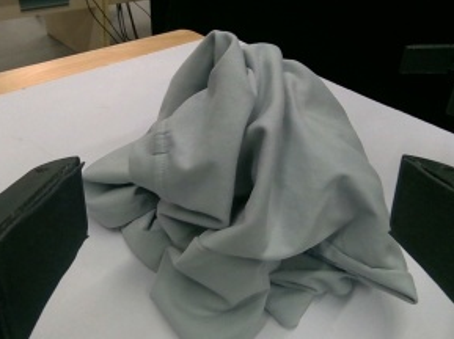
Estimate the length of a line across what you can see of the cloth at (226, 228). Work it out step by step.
Real span ≈ 18.1 cm
Opposite edges: (154, 280), (356, 136)
Span in pixels = √((356 - 154)² + (280 - 136)²) = 248 px
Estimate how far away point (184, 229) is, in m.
0.242
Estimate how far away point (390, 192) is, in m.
0.361
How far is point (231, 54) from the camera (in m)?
0.214
